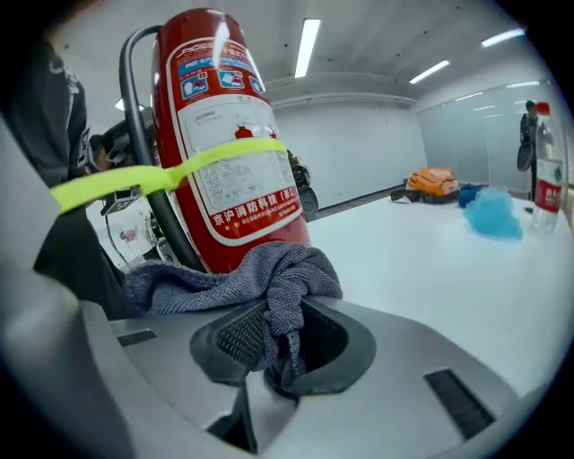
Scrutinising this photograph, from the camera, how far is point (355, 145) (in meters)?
3.201

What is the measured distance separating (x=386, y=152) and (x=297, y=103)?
294.0cm

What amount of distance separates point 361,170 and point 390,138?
1.534 metres

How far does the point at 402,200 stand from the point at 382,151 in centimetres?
438.9

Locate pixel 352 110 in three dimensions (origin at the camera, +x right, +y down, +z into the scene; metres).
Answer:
(1.866, -3.264, 2.846)

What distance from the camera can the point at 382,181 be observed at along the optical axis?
3580 millimetres

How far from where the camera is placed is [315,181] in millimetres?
3514

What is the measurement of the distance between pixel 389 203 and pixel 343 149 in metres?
3.704

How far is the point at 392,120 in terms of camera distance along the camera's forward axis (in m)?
2.881

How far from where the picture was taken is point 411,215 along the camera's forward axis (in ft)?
0.938

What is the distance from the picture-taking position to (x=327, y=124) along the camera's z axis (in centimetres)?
299.5

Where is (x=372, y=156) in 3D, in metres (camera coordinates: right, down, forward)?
(2.540, -2.090, 3.306)

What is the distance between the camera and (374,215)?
36.7cm

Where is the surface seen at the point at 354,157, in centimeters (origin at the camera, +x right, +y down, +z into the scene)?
(192.9, -197.6, 331.6)

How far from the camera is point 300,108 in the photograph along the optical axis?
9.297 feet

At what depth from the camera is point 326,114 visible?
2.896 m

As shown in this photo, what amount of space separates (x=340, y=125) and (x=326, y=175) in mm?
1452
